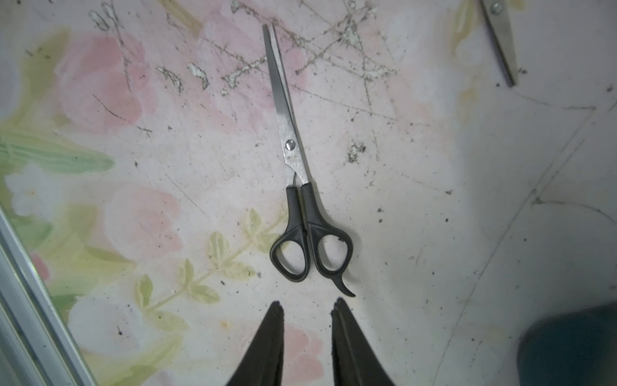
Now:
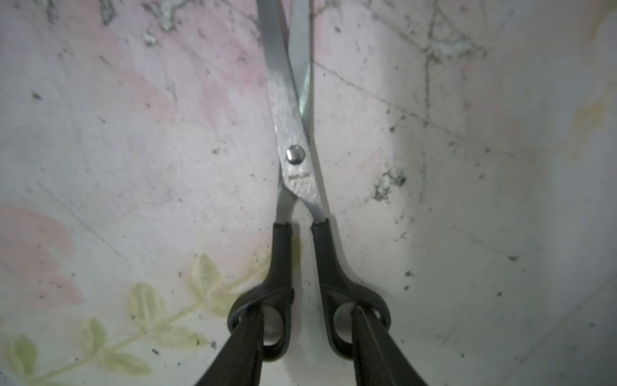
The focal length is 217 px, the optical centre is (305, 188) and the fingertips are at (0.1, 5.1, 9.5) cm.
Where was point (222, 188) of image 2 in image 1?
[261, 166]
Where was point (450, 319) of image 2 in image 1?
[416, 243]
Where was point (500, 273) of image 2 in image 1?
[443, 204]
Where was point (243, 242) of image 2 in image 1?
[274, 198]
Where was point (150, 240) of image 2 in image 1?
[222, 202]
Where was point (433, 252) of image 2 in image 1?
[393, 193]
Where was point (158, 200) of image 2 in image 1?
[226, 177]
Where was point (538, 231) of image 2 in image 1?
[460, 171]
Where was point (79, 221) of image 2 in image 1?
[184, 194]
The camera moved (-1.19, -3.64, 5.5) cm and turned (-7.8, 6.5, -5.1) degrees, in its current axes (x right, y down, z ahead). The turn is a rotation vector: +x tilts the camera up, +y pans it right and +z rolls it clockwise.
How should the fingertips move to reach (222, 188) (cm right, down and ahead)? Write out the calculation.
Same point in image 1: (261, 166)
Lens distortion: small
With the camera's turn undone = (261, 166) rotated by (7.8, -6.5, 5.1) degrees = (237, 129)
Disparity in y = 129 - 188 = -59 px
Pixels from centre = 129 - 188 = -59 px
Depth = (focal length * move down - pixels from centre * move ahead) / disparity = (217 * (-3.64) - (-59) * 5.5) / (-59) = (-789.88 - (-324.5)) / (-59) = -465.38 / (-59) = 7.9 cm
Right of the camera = (x - centre x) * depth / focal length = (222 - 305) * 7.9 / 217 = -3.0 cm
Down from the camera = (y - centre y) * depth / focal length = (188 - 188) * 7.9 / 217 = 0.0 cm
Offset = (right, down, depth) - fingertips = (-3.0, 0.0, 7.9) - (0.1, 5.1, 9.5) = (-3.1, -5.1, -1.6) cm
If I closed now, would that point be between the fingertips? no
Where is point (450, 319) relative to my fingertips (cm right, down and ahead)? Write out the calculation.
Same point in image 1: (416, 243)
Lens distortion: small
With the camera's turn undone = (416, 243) rotated by (7.8, -6.5, 5.1) degrees = (381, 218)
Disparity in y = 218 - 319 = -101 px
Pixels from centre = 218 - 188 = 30 px
Depth = (focal length * move down - pixels from centre * move ahead) / disparity = (217 * (-3.64) - 30 * 5.5) / (-101) = (-789.88 - 165) / (-101) = -954.88 / (-101) = 9.5 cm
Right of the camera ≈ 6.4 cm
Down from the camera ≈ 5.4 cm
Offset = (right, down, depth) - fingertips = (6.4, 5.4, 9.5) - (0.1, 5.1, 9.5) = (6.3, 0.3, 0.0) cm
If I closed now, would that point be between the fingertips? no
